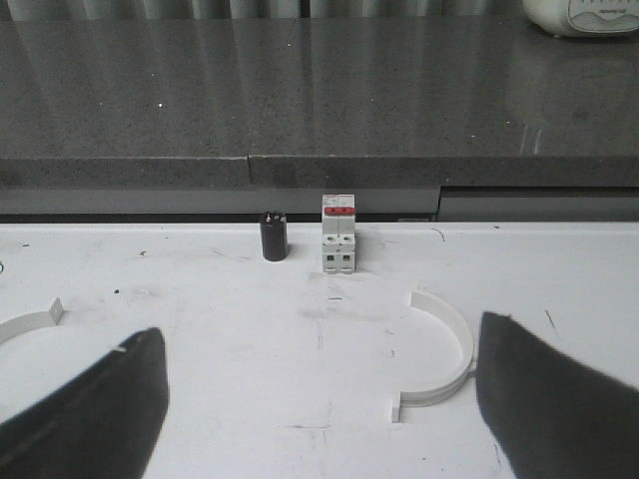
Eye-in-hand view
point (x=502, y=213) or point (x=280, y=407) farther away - point (x=502, y=213)
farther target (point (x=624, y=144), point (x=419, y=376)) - point (x=624, y=144)
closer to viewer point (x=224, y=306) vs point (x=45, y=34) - point (x=224, y=306)
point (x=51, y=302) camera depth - 48.5 cm
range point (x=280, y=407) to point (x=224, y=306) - 13.3 cm
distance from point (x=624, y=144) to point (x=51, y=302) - 63.5 cm
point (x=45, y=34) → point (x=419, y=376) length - 98.1 cm
